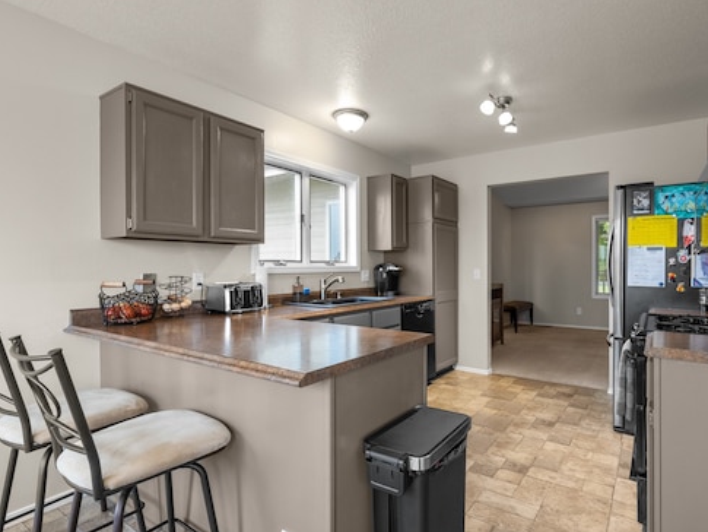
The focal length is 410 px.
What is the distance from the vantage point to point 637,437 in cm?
186

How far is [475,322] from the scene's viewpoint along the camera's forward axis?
4.57 meters

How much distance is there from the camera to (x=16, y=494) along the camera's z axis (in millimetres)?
2164

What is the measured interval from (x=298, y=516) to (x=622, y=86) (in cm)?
324

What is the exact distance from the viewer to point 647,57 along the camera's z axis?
92.8 inches

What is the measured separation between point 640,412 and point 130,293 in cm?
274

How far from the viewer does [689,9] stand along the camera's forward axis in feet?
6.25

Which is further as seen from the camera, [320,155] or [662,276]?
[320,155]

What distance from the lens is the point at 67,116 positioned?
7.69 ft

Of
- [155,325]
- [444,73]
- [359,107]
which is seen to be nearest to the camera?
[155,325]

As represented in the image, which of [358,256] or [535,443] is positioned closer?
[535,443]

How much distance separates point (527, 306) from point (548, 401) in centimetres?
448

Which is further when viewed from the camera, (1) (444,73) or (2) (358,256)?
(2) (358,256)

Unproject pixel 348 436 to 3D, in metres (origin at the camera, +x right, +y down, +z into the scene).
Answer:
(-0.01, 0.53, 1.28)

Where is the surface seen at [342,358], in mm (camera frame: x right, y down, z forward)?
(-31, 289, 1278)

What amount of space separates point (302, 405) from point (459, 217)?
381 centimetres

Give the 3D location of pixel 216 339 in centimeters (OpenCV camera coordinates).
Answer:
(-54, 30, 171)

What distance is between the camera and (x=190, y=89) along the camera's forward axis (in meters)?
2.87

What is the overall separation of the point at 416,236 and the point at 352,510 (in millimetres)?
3388

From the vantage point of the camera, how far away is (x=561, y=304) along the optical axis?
7.59 m

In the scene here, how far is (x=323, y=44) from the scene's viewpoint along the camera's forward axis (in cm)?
238

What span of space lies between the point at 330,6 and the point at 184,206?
134cm

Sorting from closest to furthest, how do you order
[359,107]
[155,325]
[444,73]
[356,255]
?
[155,325] < [444,73] < [359,107] < [356,255]
